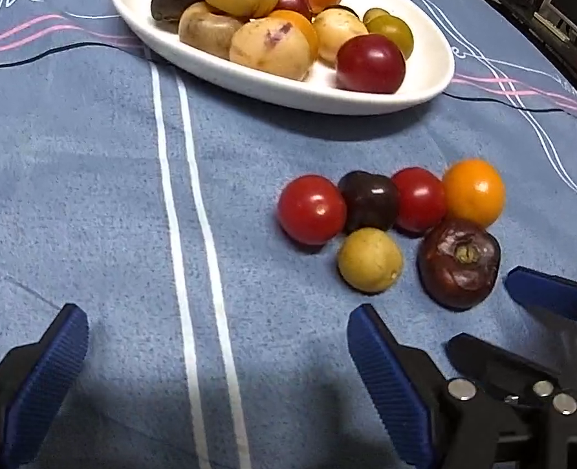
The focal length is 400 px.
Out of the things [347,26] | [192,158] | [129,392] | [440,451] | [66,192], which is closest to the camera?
[440,451]

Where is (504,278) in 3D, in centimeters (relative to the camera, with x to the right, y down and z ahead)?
(11.7, 2.5, 19.1)

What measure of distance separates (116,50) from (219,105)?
71mm

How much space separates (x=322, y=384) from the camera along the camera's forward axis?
0.137 metres

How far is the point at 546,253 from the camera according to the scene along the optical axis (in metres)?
0.211

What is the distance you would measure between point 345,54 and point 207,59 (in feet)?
0.274

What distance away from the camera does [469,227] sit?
176 millimetres

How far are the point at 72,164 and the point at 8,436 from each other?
0.131 metres

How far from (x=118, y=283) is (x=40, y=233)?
39 mm

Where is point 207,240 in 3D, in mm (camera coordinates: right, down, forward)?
(-32, 3, 156)

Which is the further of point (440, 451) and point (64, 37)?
point (64, 37)

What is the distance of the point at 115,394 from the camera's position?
114 mm

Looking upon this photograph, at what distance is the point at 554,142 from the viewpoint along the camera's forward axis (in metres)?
0.296

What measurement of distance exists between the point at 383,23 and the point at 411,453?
0.253 m

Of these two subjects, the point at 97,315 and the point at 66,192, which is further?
the point at 66,192

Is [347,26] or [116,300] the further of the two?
[347,26]

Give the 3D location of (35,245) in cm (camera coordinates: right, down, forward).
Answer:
(-9.7, 0.6, 13.2)

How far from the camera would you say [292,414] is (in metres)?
0.129

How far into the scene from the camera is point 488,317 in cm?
17.5

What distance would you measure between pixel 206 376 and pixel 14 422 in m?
0.073

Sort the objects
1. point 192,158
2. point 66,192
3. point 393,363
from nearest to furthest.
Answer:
point 393,363 < point 66,192 < point 192,158

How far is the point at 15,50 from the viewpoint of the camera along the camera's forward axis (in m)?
0.184

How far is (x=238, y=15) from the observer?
192mm
